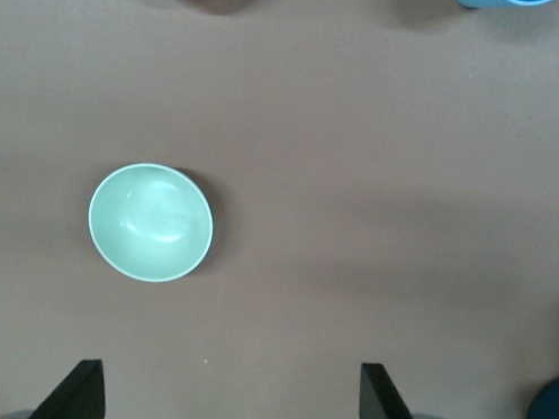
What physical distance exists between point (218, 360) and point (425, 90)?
42.1 centimetres

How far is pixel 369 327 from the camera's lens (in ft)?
1.85

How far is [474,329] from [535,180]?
20.3cm

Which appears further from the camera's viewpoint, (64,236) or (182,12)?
(64,236)

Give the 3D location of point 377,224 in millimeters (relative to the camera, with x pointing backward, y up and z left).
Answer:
(-523, -18, -116)

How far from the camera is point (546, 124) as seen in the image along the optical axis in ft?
1.61

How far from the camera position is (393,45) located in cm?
46.7

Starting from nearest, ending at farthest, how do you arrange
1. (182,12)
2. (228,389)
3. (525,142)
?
(182,12) < (525,142) < (228,389)

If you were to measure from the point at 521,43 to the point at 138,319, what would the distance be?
55.1 centimetres

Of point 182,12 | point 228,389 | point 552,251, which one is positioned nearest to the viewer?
point 182,12

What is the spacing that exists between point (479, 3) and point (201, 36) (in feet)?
0.91

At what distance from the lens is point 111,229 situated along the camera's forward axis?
490mm

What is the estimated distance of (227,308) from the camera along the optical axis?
1.820 feet

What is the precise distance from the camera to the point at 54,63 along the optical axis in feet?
1.53

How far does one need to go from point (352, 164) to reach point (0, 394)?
22.67 inches

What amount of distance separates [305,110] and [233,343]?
0.31 meters

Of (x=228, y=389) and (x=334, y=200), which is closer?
(x=334, y=200)

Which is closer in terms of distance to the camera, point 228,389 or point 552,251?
point 552,251

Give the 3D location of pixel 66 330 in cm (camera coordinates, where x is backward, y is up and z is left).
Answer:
(-56.2, -16.1, 28.2)

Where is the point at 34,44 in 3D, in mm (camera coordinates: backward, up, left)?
(-460, 179, 265)

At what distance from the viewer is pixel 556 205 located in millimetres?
519

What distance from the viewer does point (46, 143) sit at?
49.1cm

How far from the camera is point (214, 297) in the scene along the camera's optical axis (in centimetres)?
55.0
